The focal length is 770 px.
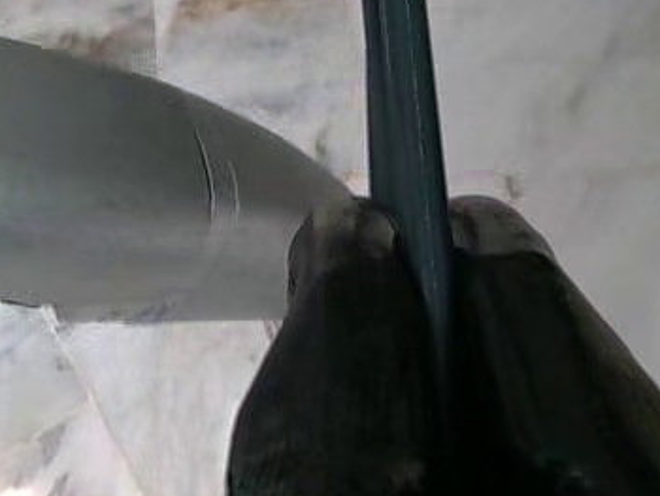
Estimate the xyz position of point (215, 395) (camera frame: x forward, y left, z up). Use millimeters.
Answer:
(904, 136, -176)

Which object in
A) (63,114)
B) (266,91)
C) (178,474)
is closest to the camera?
(63,114)

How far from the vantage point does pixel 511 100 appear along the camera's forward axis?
3.041 feet

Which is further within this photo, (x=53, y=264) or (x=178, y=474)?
(x=178, y=474)

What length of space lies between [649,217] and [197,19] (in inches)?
31.64

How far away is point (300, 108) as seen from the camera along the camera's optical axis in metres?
1.07

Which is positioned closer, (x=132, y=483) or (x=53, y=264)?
(x=53, y=264)

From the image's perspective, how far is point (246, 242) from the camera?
0.28 meters

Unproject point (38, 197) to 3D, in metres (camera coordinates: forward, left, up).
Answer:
(0.224, 0.085, 0.015)

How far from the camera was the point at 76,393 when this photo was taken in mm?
986

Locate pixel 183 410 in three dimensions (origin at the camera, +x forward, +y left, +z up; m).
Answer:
(0.913, 0.177, -0.196)

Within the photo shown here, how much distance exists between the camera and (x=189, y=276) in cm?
27.0

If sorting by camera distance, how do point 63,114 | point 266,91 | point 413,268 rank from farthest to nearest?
point 266,91 > point 63,114 > point 413,268

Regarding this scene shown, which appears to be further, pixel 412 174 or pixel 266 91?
pixel 266 91

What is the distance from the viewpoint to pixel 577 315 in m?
0.07

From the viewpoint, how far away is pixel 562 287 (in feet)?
0.23

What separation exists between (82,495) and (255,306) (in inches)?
28.19

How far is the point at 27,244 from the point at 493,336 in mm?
194

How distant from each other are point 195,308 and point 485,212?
226 mm

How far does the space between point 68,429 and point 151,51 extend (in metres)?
0.59

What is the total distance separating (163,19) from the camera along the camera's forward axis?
1.25 meters

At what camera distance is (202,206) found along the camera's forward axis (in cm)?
26.0

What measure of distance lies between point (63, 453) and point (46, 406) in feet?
0.26
